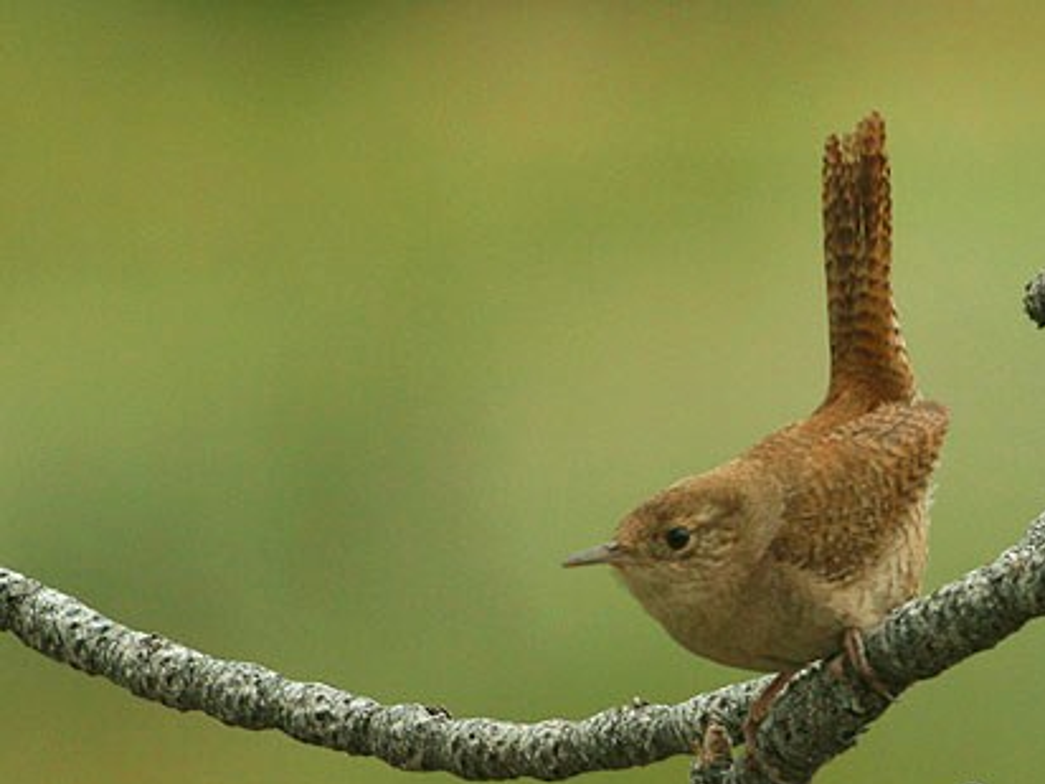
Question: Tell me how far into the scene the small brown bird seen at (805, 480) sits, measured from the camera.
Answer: 531 millimetres.

